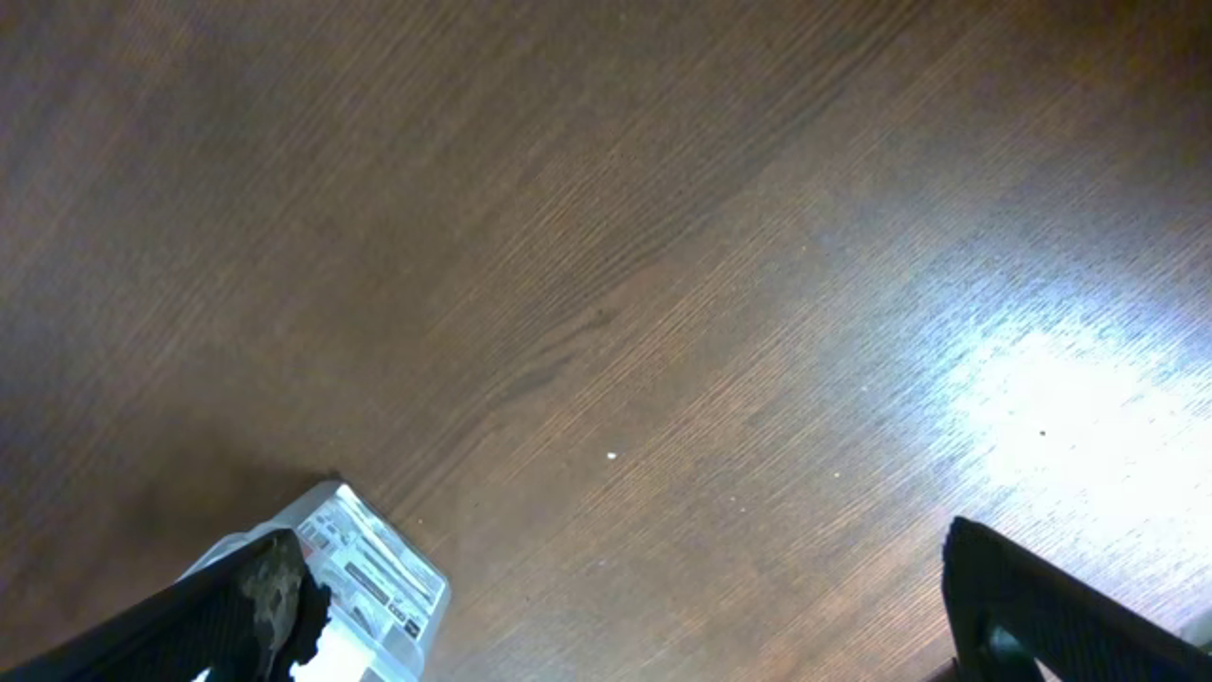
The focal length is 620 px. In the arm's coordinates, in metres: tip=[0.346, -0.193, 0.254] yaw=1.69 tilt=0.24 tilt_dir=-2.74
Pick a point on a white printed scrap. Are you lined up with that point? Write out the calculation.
White printed scrap: at (370, 580)
Where the gripper would land: (633, 310)
Error right in the image ≈ -0.146 m
Error up in the image ≈ -0.153 m
Image right, in the arm's axes = (cos(yaw), sin(yaw)) = (cos(1.69), sin(1.69)) = (-0.119, 0.993)
Image up, in the arm's axes = (-sin(yaw), cos(yaw)) = (-0.993, -0.119)
Move = error right × image right + error up × image up = -0.146 × (-0.119, 0.993) + (-0.153) × (-0.993, -0.119) = (0.169, -0.127) m
Target = tip + move = (0.346, -0.193) + (0.169, -0.127) = (0.515, -0.320) m
Distance to move = √(0.169² + (-0.127)²) = 0.211 m
Lined up (within 0.02 m)? 0.211 ≥ 0.02, so no
